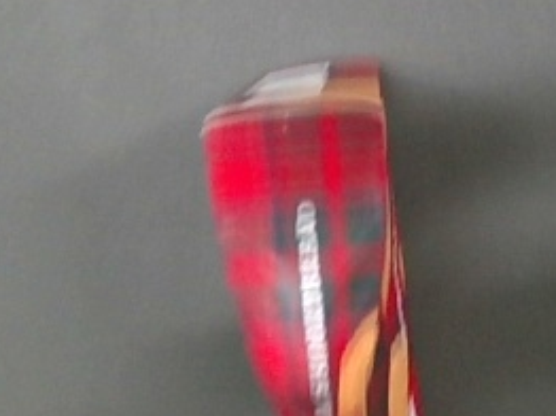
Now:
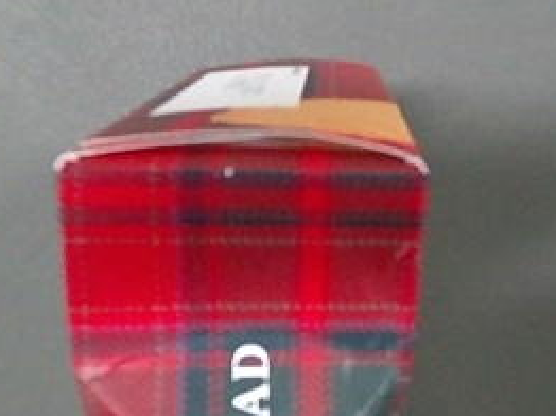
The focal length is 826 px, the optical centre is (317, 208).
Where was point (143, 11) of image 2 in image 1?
[189, 25]
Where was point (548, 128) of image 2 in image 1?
[548, 119]
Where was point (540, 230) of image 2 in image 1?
[542, 208]
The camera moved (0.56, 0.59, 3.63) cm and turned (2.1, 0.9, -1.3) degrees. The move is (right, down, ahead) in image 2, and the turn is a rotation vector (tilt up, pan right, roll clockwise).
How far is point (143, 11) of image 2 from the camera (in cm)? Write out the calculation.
Same point in image 1: (189, 25)
Lens distortion: small
Corrected for the turn = (189, 25) rotated by (-2.1, -0.9, 1.3) degrees = (181, 53)
Parallax in y = 53 - 11 = 42 px
Pixels from centre = 53 - 208 = -155 px
Depth = (focal length × move down - pixels from centre × move ahead) / parallax = (826 × 0.59 - (-155) × 3.63) / 42 = (487.34 - (-562.65)) / 42 = 1049.99 / 42 = 25.0 cm
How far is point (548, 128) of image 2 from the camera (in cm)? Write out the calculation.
Same point in image 1: (548, 119)
Lens distortion: small
Corrected for the turn = (548, 119) rotated by (-2.1, -0.9, 1.3) degrees = (535, 155)
Parallax in y = 155 - 128 = 27 px
Pixels from centre = 155 - 208 = -53 px
Depth = (focal length × move down - pixels from centre × move ahead) / parallax = (826 × 0.59 - (-53) × 3.63) / 27 = (487.34 - (-192.39)) / 27 = 679.73 / 27 = 25.2 cm
